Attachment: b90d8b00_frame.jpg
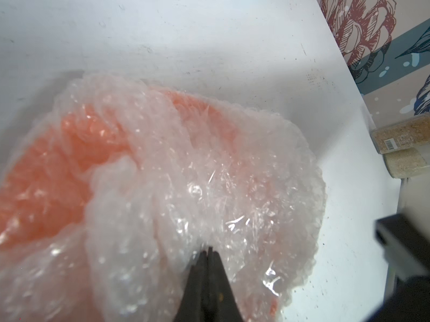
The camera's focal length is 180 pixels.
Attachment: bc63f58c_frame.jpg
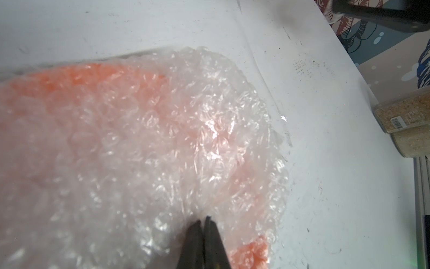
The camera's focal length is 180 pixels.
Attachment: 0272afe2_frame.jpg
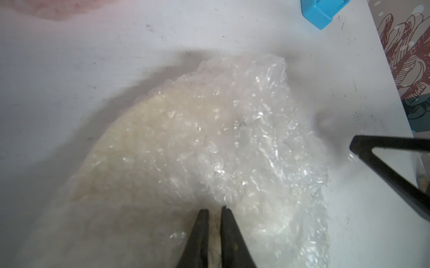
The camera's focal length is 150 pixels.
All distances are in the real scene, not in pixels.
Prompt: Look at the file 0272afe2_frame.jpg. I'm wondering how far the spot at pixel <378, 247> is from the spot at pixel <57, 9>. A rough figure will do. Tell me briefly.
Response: approx 15 inches

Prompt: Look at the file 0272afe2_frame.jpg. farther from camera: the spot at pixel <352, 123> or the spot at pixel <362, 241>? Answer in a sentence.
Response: The spot at pixel <352, 123> is more distant.

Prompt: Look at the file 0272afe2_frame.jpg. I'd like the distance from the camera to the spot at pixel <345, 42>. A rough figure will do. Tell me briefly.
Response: Estimated at 11 inches.

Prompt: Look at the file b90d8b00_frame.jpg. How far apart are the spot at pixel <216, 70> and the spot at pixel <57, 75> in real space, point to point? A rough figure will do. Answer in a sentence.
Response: It's about 5 inches.

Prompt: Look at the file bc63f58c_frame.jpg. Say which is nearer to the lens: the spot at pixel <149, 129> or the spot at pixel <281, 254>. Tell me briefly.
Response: Going with the spot at pixel <149, 129>.

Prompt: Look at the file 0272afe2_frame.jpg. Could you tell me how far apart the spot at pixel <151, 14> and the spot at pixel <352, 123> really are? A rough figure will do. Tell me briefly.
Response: Close to 11 inches.

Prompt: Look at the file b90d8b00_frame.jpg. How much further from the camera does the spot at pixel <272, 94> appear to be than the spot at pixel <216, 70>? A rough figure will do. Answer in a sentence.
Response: The spot at pixel <272, 94> is farther by 2 inches.

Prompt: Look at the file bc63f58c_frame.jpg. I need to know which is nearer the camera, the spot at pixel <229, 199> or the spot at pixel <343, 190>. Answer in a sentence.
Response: The spot at pixel <229, 199> is in front.

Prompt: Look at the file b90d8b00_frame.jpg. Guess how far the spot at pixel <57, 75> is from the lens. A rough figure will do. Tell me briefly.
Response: 3 inches, roughly.

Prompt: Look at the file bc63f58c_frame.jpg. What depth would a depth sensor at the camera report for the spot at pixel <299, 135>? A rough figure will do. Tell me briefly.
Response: About 8 inches.

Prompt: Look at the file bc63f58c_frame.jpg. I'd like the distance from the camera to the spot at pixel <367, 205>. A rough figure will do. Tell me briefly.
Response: Looks like 10 inches.

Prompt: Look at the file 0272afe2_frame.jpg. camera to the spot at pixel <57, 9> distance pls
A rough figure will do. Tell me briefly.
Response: 3 inches.

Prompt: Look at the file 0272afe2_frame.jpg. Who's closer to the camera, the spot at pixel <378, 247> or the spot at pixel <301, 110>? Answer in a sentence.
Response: The spot at pixel <301, 110> is in front.

